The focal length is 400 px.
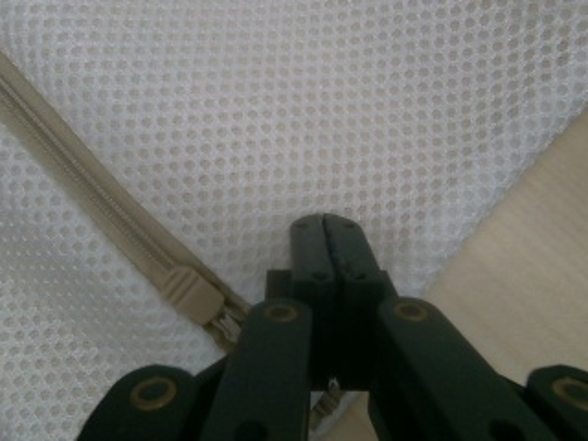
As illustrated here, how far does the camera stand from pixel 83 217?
0.372 ft

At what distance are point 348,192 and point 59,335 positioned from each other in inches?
3.59

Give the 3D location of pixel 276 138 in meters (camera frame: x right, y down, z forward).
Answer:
(-0.005, -0.024, 0.118)

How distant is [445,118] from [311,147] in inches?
1.51

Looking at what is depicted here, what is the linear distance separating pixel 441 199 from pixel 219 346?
69 mm

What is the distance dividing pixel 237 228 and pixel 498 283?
2.94 inches

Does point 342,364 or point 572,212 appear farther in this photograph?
point 572,212

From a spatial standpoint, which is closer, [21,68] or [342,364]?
[342,364]

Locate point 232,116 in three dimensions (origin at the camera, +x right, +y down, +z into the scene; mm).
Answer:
(-18, -31, 118)

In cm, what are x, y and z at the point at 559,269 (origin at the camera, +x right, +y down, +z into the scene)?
(7.3, 1.3, 11.1)

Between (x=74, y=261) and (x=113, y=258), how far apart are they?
0.041ft

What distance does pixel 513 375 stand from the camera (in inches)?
4.38

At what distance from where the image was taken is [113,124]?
0.117m

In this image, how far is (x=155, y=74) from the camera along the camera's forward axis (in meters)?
0.120

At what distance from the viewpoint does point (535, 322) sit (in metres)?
0.111

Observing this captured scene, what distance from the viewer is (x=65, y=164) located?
4.57 inches

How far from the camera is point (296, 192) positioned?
0.116m

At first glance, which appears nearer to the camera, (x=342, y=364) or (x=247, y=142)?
(x=342, y=364)

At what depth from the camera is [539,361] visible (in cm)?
11.1

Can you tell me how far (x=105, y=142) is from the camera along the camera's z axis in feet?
0.382

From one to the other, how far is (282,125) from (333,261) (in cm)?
5.1
